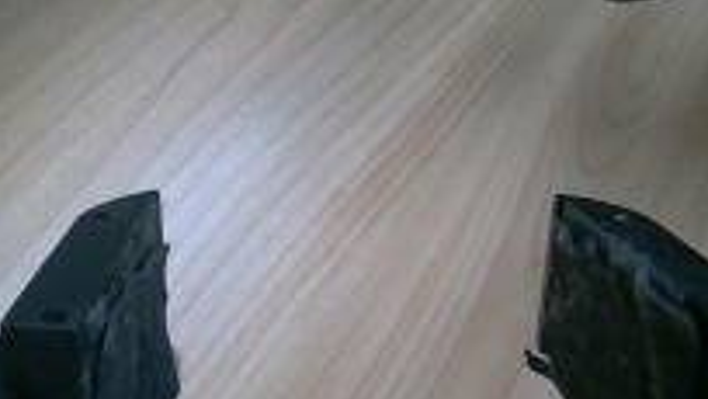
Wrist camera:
At what distance from the camera does the point at (234, 119) appear?
Roughly 232 millimeters.

Tell me the distance from the camera to the point at (484, 355).
It's 217 millimeters away.

Next, the distance between the point at (234, 119) and the point at (557, 147).
That's roughly 114 millimeters.

